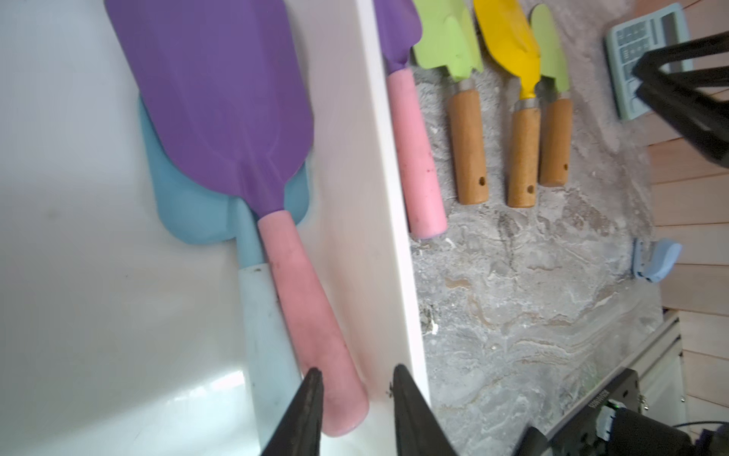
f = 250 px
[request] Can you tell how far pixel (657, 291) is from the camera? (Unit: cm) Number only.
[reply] 40.8
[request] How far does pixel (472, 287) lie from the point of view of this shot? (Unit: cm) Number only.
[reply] 21.8
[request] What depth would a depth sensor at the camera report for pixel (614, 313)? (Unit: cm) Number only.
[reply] 33.7
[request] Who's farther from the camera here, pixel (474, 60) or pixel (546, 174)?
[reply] pixel (546, 174)
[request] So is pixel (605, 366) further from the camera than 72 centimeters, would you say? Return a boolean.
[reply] false
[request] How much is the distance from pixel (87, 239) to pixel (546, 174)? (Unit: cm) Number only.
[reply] 34.2
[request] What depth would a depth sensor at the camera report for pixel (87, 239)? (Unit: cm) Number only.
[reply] 10.5
